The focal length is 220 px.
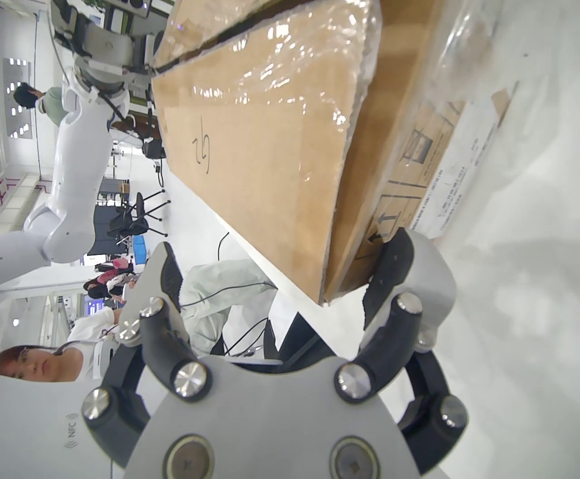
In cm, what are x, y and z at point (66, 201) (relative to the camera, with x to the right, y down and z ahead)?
(-41.6, -6.5, 40.2)

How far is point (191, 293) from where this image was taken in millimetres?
818

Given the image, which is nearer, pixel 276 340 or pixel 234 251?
pixel 276 340

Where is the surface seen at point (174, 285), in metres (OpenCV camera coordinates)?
(-0.048, 0.023, 0.097)

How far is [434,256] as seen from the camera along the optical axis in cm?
7.9

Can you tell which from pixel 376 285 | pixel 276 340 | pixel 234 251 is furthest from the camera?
pixel 234 251

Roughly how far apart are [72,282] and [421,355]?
5883 millimetres

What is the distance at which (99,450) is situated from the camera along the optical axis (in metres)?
0.214

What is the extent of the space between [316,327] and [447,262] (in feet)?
0.702

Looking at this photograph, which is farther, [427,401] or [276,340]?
[276,340]

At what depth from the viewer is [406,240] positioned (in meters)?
0.086

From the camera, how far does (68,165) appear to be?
368 mm

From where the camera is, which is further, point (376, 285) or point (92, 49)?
point (92, 49)

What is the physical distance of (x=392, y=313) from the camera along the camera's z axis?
0.069 m

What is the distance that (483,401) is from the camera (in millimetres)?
174

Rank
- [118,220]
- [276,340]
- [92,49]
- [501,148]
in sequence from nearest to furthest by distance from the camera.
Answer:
1. [501,148]
2. [92,49]
3. [276,340]
4. [118,220]

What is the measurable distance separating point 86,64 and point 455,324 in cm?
51.1

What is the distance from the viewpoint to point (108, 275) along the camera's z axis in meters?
3.616

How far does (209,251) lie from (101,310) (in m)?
1.103

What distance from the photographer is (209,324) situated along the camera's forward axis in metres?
0.869

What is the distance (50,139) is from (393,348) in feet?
21.852

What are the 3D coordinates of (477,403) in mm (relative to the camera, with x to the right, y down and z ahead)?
(187, 158, 177)

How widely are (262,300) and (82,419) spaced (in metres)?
0.683
